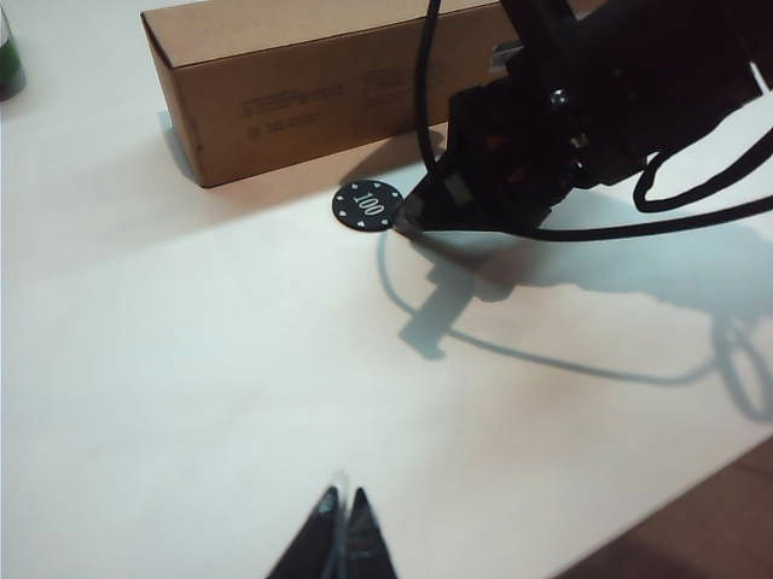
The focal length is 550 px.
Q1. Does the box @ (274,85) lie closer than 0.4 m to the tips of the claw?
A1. yes

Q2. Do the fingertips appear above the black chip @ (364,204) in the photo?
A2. No.

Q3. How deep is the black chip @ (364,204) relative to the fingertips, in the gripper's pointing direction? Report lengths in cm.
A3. I'd say 21.1 cm.

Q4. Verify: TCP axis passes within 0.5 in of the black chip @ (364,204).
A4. no

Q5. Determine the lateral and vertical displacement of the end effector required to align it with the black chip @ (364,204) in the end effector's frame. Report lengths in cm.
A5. It's 1.0 cm to the left and 2.1 cm down.

